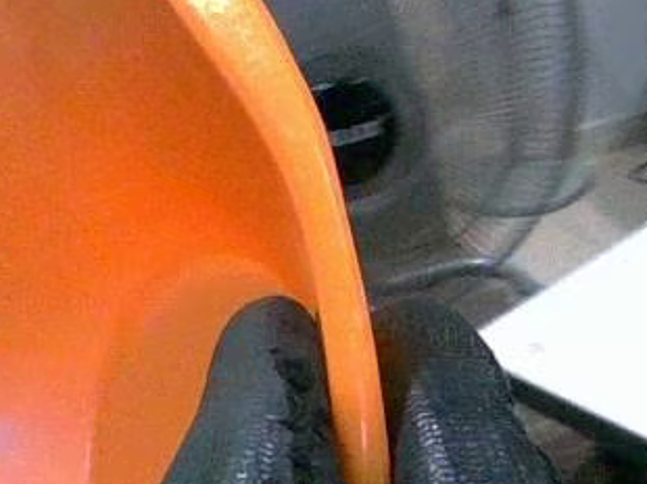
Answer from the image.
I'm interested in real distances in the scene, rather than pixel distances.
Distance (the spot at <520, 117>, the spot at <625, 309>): 33.2 centimeters
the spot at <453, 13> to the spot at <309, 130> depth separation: 63.3 centimeters
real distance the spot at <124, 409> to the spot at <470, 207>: 63.5 centimeters
